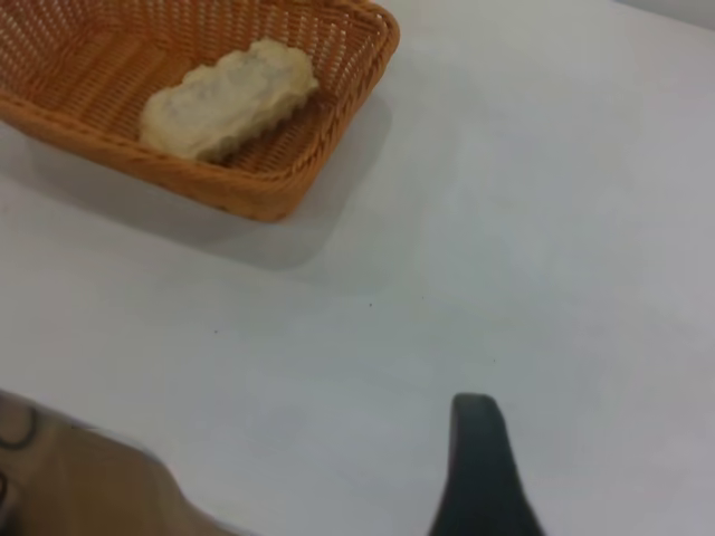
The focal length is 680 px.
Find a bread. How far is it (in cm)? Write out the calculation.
Location: (229, 101)
Edges: (204, 66), (250, 138)
Size in pixels = sqrt((250 - 204)^2 + (138 - 66)^2) = 85 px
True size ≈ 6.2 cm
Distance from the camera = focal length * true size / size in pixels = 680 * 6.2 / 85 = 49.6 cm
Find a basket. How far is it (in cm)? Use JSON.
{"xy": [83, 61], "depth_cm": 55.3}
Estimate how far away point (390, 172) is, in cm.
53.1
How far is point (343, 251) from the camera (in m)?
0.49
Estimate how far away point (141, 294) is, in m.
0.46
